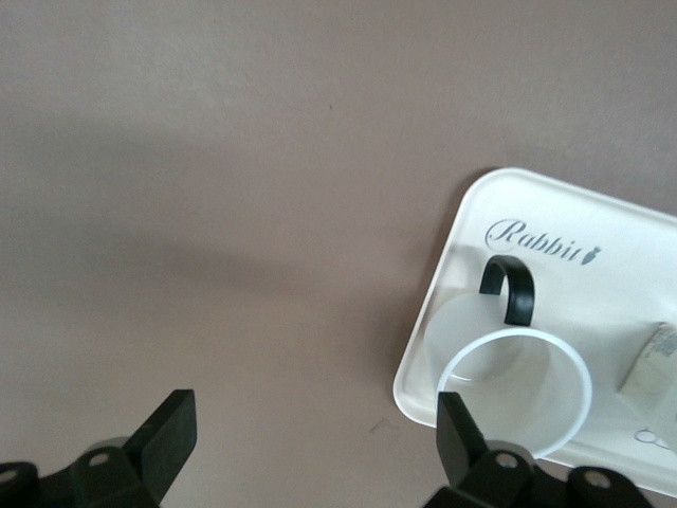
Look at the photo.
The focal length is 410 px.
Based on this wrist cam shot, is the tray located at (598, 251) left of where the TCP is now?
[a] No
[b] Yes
a
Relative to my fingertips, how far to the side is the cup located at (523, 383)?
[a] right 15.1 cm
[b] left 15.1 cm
a
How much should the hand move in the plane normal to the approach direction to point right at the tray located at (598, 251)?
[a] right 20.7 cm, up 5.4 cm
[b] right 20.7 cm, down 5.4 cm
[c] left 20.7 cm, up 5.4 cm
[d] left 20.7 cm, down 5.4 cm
a
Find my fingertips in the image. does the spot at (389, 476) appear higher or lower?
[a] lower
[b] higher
a
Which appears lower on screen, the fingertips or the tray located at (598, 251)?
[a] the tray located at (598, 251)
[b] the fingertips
b
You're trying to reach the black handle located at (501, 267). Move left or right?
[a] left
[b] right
b
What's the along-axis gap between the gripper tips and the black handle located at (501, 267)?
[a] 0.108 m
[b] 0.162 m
a
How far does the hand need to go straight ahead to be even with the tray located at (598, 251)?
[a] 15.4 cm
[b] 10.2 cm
a
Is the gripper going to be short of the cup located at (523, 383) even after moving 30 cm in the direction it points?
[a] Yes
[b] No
b
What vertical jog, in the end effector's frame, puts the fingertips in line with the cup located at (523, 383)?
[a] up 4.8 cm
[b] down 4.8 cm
b
